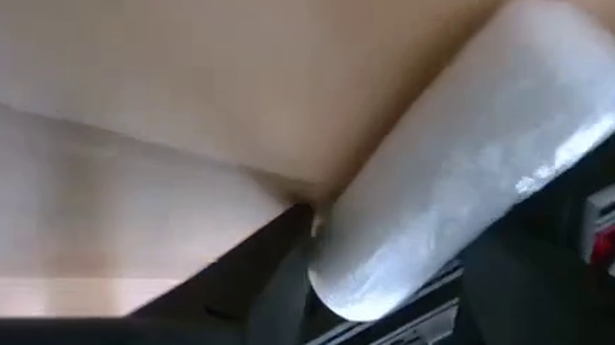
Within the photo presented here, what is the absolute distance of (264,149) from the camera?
0.074 meters

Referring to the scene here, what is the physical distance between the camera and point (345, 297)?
3.65 inches

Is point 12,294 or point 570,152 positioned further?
point 12,294

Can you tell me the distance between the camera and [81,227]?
79 millimetres

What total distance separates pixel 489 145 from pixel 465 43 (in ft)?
0.053

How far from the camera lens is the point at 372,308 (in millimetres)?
94

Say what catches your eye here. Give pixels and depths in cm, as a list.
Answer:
- white roll (473, 155): 7.0 cm

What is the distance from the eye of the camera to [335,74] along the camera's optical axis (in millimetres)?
67

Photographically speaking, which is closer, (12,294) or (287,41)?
(287,41)

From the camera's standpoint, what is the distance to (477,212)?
0.248 ft

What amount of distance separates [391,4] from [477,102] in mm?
20

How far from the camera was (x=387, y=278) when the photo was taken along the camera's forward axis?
87 mm

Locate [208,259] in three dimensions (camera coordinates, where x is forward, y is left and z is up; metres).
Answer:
(0.104, 0.022, -0.019)

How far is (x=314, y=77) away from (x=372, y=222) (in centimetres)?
3.1

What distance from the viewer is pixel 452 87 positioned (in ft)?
0.225

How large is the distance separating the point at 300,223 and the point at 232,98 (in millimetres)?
39

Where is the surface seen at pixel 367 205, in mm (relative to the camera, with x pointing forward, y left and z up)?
(84, -11, -6)
